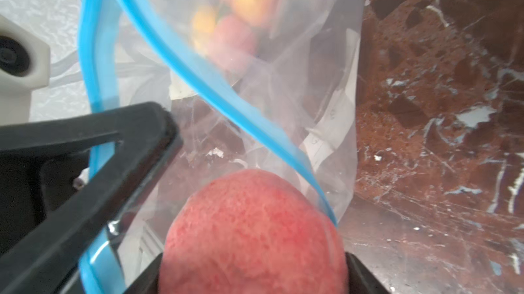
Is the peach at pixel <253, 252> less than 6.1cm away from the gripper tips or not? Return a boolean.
True
